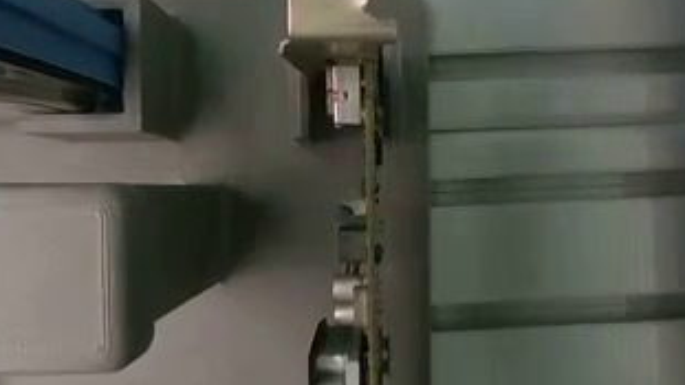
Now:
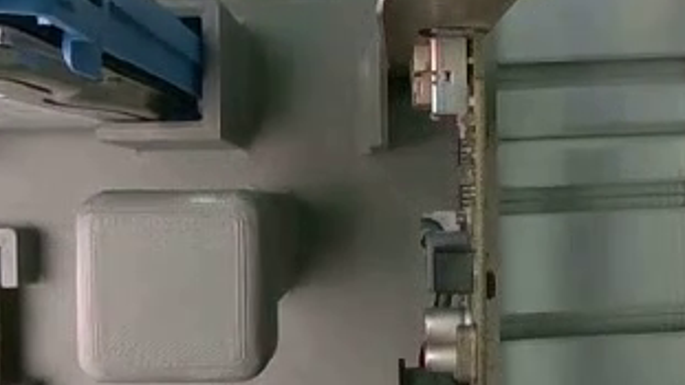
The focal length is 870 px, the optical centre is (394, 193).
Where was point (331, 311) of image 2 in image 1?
[264, 302]
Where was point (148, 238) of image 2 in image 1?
[12, 231]
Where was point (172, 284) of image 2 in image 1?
[36, 277]
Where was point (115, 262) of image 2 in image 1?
out of view
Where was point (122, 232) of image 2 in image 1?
out of view
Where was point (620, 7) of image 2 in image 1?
out of view
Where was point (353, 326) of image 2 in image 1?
[286, 317]
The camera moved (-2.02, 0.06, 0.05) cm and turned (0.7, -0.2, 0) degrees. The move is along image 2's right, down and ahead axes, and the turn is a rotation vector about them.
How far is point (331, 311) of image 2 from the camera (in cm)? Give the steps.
In image 1: (264, 302)
Lens distortion: small
Without the rotation = (264, 302) rotated by (-0.7, 0.2, 0) degrees = (267, 313)
Disparity in x = 267 - 331 = -64 px
Pixels from centre = 267 - 394 = -127 px
Depth = (focal length * move right - pixels from centre * move ahead) / disparity = (870 * (-2.02) - (-127) * 0.05) / (-64) = (-1757.4 - (-6.35)) / (-64) = -1751.05 / (-64) = 27.4 cm
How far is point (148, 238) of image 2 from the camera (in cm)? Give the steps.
In image 1: (12, 231)
Lens distortion: small
Without the rotation = (12, 231) rotated by (-0.7, 0.2, 0) degrees = (15, 242)
Disparity in x = 15 - 148 = -133 px
Pixels from centre = 15 - 394 = -379 px
Depth = (focal length * move right - pixels from centre * move ahead) / disparity = (870 * (-2.02) - (-379) * 0.05) / (-133) = (-1757.4 - (-18.95)) / (-133) = -1738.45 / (-133) = 13.1 cm
